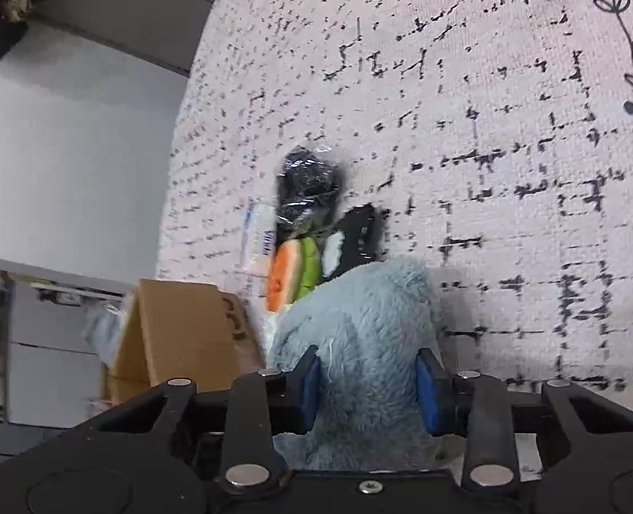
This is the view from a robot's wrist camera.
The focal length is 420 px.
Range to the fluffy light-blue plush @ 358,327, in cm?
13.5
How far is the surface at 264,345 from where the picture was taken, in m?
0.337
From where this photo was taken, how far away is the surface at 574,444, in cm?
5.6
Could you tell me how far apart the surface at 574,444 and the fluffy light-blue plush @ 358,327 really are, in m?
0.085
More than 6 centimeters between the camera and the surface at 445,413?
Yes
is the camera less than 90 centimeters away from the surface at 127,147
No
